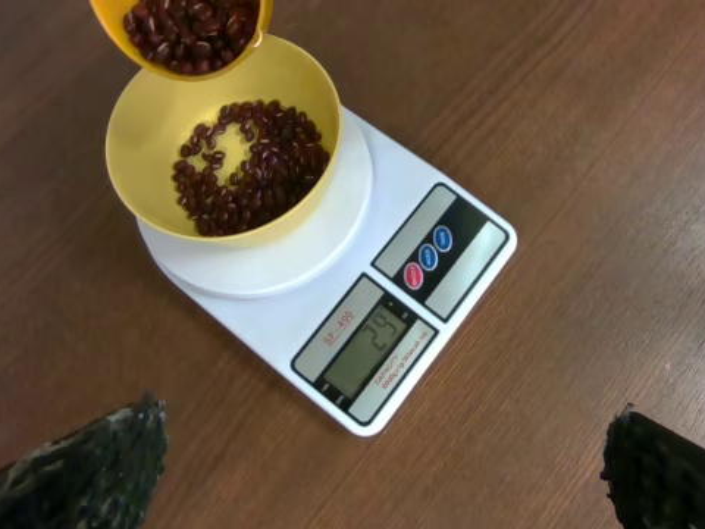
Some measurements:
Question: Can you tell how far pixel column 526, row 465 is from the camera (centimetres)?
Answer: 26.0 cm

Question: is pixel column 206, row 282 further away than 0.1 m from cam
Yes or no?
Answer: yes

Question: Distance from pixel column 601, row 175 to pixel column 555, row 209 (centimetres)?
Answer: 4.0 cm

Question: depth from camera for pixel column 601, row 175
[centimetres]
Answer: 30.3 cm

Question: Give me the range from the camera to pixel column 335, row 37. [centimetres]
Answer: 35.9 cm

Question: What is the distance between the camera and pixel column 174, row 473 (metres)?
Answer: 0.282 m

